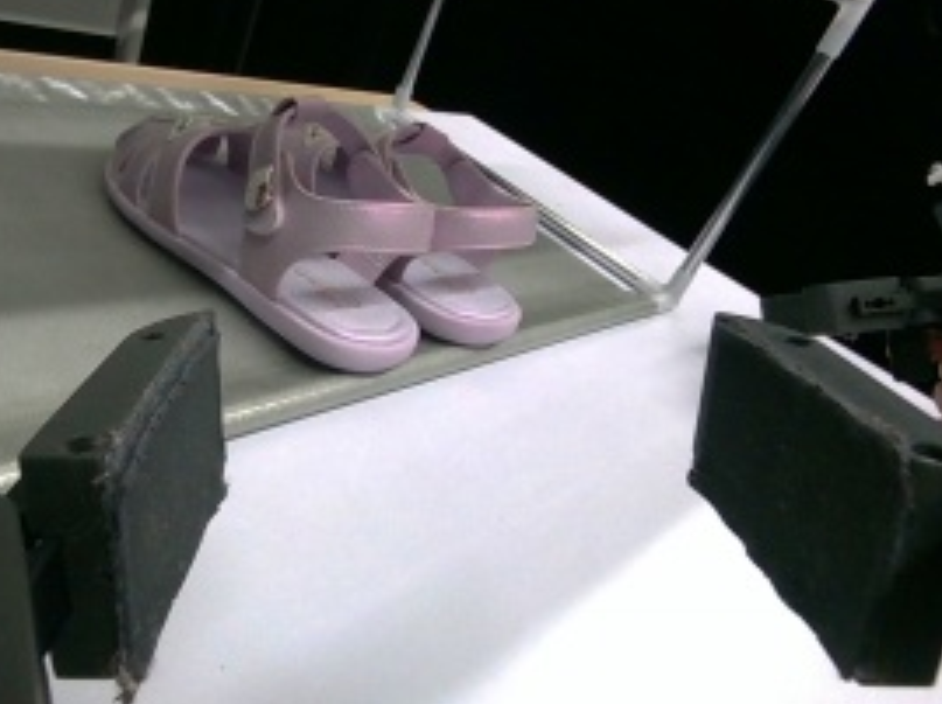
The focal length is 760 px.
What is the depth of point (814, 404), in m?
0.078
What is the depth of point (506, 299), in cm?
33.6
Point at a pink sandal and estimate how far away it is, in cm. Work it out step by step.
Location: (222, 187)
Edges: (230, 293), (353, 127)
Span in the image = sqrt((353 - 230)^2 + (293 - 127)^2) = 207 px
Physical span: about 8.3 cm
Distance = focal length * physical span / span in the image = 760 * 8.3 / 207 = 30.5 cm
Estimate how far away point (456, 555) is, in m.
0.231
